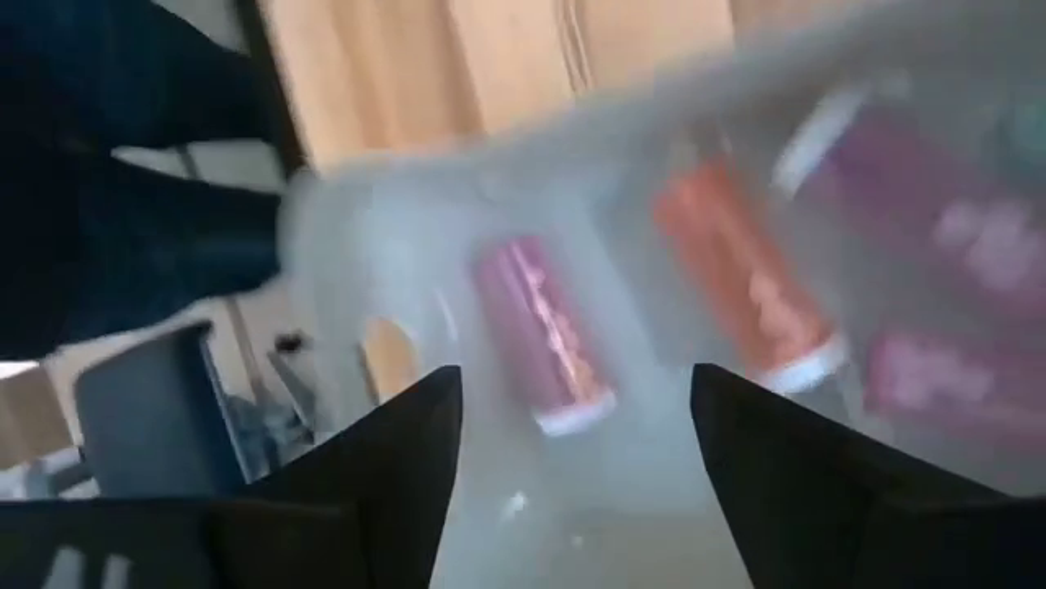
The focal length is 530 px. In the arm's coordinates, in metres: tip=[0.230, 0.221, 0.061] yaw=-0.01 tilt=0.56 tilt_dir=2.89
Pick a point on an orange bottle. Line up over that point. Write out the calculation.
Orange bottle: pixel (772, 319)
Where the gripper would land: (683, 309)
Offset right in the picture ≈ 0.026 m
Offset up in the picture ≈ 0.000 m
Picture right, in the arm's axes = (cos(yaw), sin(yaw)) = (cos(-0.01), sin(-0.01)) = (1.000, -0.010)
Picture up, in the arm's axes = (-sin(yaw), cos(yaw)) = (0.010, 1.000)
Move = offset right × picture right + offset up × picture up = 0.026 × (1.000, -0.010) + 0.000 × (0.010, 1.000) = (0.026, 0.000) m
Goal = tip + move = (0.230, 0.221) + (0.026, 0.000) = (0.256, 0.221) m
Length of the move = √(0.026² + 0.000²) = 0.026 m
Already lined up (within 0.02 m)? 0.026 ≥ 0.02, so no
